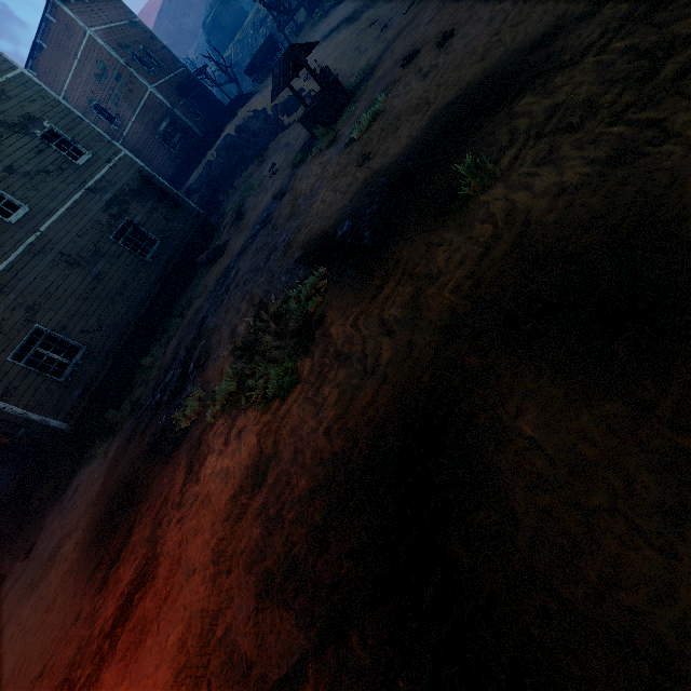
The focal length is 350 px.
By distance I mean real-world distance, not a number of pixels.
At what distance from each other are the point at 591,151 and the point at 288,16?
107ft

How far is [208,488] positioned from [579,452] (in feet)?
15.0

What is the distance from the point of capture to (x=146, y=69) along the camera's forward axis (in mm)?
24656

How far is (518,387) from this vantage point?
2502 mm

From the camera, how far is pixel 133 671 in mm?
3912

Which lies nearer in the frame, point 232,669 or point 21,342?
point 232,669

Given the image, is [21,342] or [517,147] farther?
[21,342]

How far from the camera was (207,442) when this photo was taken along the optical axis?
5.69m

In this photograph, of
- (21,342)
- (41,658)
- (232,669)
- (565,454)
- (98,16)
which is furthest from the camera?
(98,16)

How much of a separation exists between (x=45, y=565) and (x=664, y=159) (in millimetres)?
13226

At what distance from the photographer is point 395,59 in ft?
32.8

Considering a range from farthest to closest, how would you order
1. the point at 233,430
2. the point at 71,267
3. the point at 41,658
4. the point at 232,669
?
the point at 71,267 > the point at 41,658 > the point at 233,430 > the point at 232,669

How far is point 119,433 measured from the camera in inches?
400

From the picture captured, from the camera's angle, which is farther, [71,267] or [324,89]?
[71,267]

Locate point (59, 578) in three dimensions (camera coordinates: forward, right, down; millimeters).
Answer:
(7227, -5973, 4867)

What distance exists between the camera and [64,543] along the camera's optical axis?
8273 mm

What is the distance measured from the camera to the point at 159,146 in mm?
26828

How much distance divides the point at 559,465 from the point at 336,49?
22864 millimetres

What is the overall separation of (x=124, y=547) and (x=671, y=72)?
910 centimetres

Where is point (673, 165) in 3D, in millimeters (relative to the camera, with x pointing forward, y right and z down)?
(2516, 2386, -1309)

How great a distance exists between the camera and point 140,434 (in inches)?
339

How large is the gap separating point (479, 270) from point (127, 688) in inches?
232

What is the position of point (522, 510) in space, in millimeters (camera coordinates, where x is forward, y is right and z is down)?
(2092, 1069, 997)
